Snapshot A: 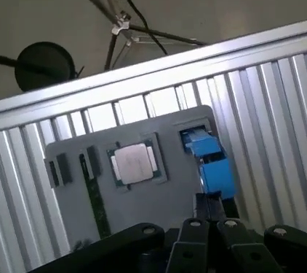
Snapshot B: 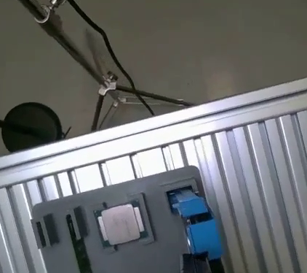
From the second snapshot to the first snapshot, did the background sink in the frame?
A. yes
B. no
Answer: B
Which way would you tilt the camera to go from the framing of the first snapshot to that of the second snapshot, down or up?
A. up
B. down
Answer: A
